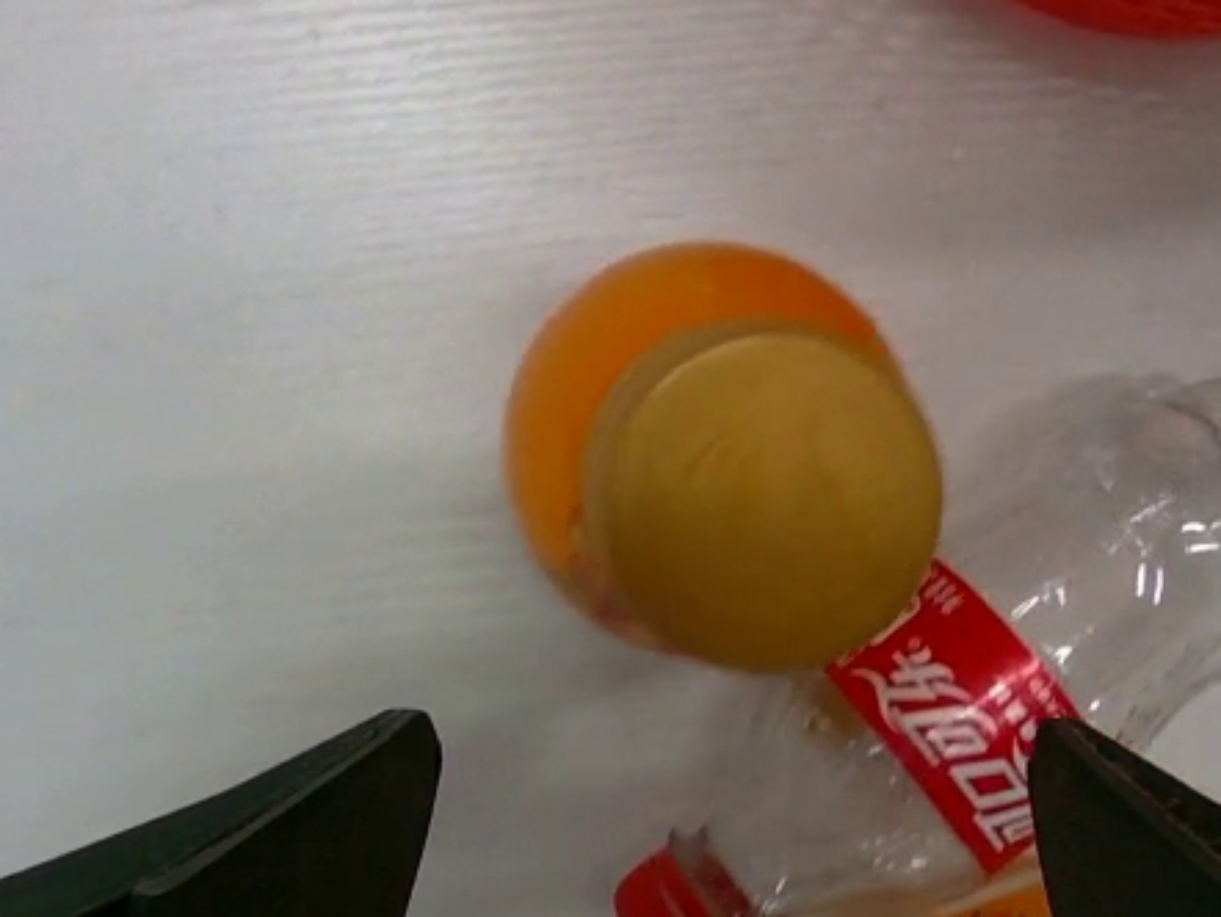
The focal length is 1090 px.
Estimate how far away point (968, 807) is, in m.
0.193
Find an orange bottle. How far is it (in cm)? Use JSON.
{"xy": [722, 462], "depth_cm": 11.6}
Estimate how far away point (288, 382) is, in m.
0.211
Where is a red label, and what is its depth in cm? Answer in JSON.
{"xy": [948, 689], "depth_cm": 19.2}
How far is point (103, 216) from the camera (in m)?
0.198
